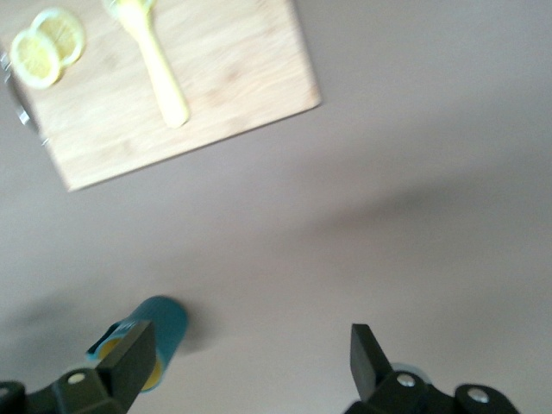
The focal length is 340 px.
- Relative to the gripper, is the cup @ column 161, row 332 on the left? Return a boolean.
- True
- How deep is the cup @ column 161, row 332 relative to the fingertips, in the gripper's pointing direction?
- Around 0.234 m.
